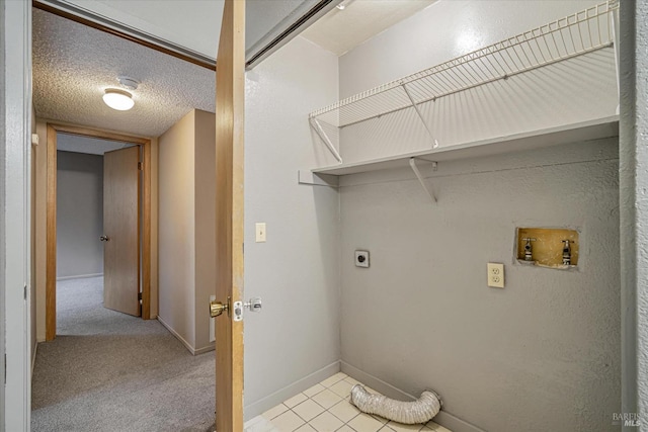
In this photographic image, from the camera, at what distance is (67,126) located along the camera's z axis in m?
2.93

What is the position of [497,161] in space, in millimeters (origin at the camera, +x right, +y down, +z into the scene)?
(866, -273, 1409)

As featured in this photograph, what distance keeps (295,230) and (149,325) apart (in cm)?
249

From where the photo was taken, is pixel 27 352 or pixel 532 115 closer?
pixel 27 352

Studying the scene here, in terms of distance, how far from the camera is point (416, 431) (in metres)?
1.52

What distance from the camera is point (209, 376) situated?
7.26 feet

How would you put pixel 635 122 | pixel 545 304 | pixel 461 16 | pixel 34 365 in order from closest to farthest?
pixel 635 122, pixel 545 304, pixel 461 16, pixel 34 365

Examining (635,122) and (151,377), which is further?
(151,377)

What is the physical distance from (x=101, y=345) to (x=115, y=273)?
129 centimetres

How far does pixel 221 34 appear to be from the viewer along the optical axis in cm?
121

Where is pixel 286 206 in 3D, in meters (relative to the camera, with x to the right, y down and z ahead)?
(-0.25, -0.06, 1.86)

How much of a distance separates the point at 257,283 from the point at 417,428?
1.20 metres

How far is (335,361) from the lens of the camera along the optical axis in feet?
6.94

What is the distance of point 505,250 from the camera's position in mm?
1383

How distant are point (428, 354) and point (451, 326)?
0.78 feet

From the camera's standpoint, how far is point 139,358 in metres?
2.47

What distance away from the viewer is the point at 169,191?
3.14 metres

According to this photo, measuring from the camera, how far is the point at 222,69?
1.21 m

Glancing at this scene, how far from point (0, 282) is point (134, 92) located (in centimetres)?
204

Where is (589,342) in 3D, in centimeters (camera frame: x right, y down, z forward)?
(110, 52, 117)

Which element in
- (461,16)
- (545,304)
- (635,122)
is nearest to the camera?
(635,122)

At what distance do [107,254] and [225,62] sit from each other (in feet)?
13.1

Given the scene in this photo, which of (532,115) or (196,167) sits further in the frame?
(196,167)
